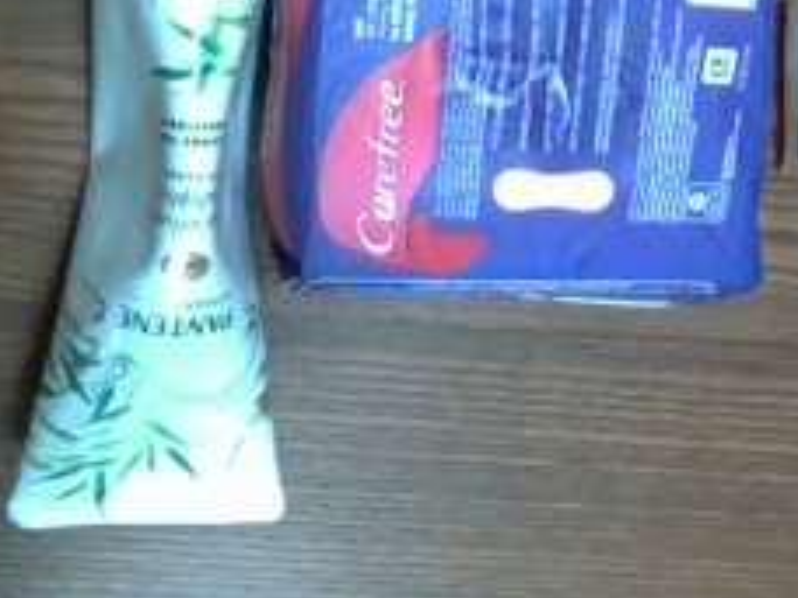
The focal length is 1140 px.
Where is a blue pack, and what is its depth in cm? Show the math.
Location: (519, 61)
Opposite edges: (279, 25), (774, 62)
Size in pixels = √((774 - 279)² + (62 - 25)²) = 496 px
True size ≈ 12.1 cm
Distance = focal length × true size / size in pixels = 1140 × 12.1 / 496 = 27.8 cm
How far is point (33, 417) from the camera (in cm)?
30.9
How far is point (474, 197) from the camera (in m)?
0.27
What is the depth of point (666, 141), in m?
0.28
